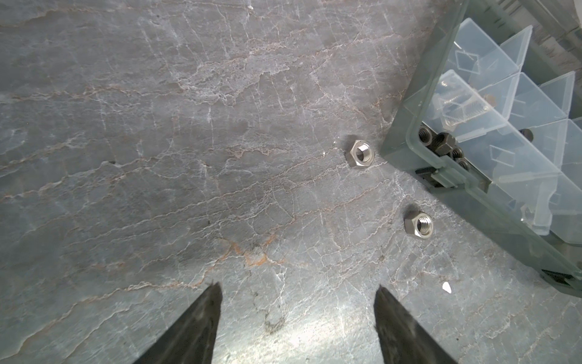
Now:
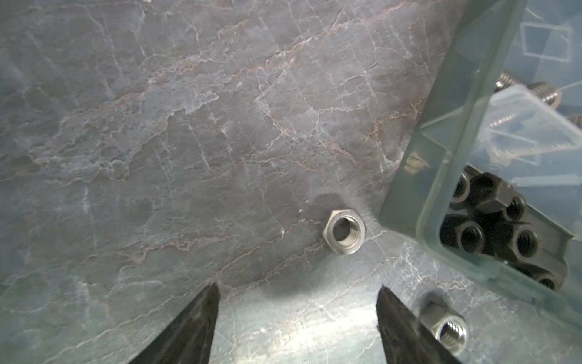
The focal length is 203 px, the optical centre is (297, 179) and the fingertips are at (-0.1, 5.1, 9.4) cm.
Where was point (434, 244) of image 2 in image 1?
[416, 143]
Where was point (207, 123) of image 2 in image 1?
[282, 82]
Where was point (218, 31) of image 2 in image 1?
[290, 32]
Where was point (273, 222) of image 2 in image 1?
[318, 146]
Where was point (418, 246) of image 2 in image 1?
[403, 175]
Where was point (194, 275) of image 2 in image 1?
[270, 170]
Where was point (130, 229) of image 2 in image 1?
[234, 136]
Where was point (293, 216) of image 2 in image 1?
[330, 145]
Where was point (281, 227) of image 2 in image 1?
[323, 150]
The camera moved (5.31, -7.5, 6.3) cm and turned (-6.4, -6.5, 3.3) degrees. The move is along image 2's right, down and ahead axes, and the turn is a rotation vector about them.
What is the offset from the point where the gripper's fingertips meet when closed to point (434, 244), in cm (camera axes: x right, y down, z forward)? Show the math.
Match in image 1: (416, 143)
Lens distortion: small
Without the rotation = (416, 143) rotated by (6.4, 6.5, -3.3) degrees = (450, 107)
Parallax in y = 107 − 244 = -137 px
Pixels from centre = 107 − 179 = -72 px
Depth = (focal length × move down − pixels from centre × move ahead) / parallax = (203 × (-7.5) − (-72) × 6.3) / (-137) = (-1522.5 − (-453.6)) / (-137) = -1068.9 / (-137) = 7.8 cm
Right of the camera ≈ 5.3 cm
Down from the camera ≈ 2.3 cm
From the fingertips = (right, down, depth) − fingertips = (5.3, 2.3, 7.8) − (-0.1, 5.1, 9.4) = (5.4, -2.8, -1.6) cm
Would closing now pinch that exact spot? no
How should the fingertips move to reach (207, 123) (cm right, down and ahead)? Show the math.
Match in image 1: (282, 82)
Lens distortion: small
Without the rotation = (282, 82) rotated by (6.4, 6.5, -3.3) degrees = (298, 53)
Parallax in x = 298 − 207 = 91 px
Pixels from centre = 298 − 297 = 1 px
Depth = (focal length × move right − pixels from centre × move ahead) / parallax = (203 × 5.31 − 1 × 6.3) / 91 = (1077.93 − 6.3) / 91 = 1071.63 / 91 = 11.8 cm
Right of the camera ≈ -5.3 cm
Down from the camera ≈ -3.1 cm
From the fingertips = (right, down, depth) − fingertips = (-5.3, -3.1, 11.8) − (-0.1, 5.1, 9.4) = (-5.2, -8.2, 2.4) cm
Would closing now pinch that exact spot? no
